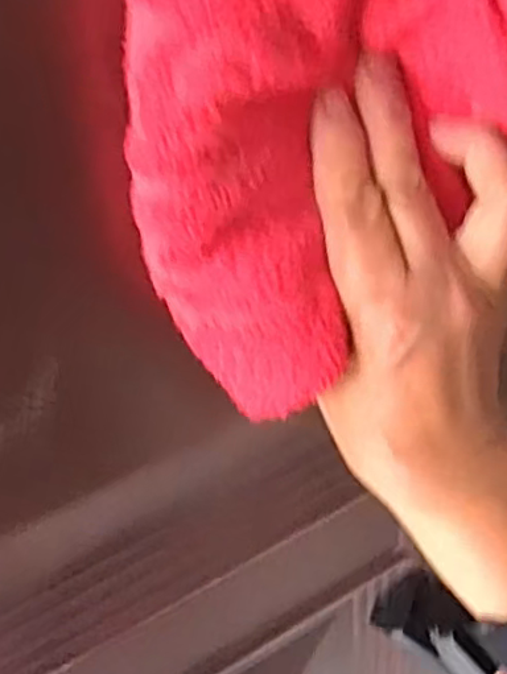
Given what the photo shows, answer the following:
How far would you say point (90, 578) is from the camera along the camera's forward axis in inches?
15.09

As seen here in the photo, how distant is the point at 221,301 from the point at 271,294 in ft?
0.06

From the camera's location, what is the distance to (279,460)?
16.41 inches

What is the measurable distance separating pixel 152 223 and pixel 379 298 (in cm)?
8.0

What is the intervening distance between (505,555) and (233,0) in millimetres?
211

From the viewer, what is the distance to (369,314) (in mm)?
264

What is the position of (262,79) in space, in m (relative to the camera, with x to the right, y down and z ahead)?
(0.003, -0.071, 0.219)

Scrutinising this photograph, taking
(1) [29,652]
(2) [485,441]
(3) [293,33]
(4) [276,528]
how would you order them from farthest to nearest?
(4) [276,528] → (1) [29,652] → (2) [485,441] → (3) [293,33]

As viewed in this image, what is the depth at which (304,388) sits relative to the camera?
0.26 m

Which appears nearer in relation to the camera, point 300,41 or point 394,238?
point 300,41

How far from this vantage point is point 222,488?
0.41 m

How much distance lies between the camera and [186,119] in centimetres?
22.1

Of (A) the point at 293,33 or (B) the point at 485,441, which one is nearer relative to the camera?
(A) the point at 293,33

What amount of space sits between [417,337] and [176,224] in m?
0.09

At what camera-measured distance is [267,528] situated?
42.6 cm

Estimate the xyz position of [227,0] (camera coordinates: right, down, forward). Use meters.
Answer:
(-0.006, -0.083, 0.197)

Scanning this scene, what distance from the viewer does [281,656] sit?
1.768 ft

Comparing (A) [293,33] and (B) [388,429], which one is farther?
(B) [388,429]

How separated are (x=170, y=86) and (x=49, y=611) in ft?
0.89

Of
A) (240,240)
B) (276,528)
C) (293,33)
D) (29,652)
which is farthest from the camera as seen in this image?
(276,528)

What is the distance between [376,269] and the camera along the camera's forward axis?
265 mm

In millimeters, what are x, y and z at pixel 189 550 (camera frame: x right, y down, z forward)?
(-35, 116, 410)

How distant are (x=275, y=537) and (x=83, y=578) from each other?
10.8cm
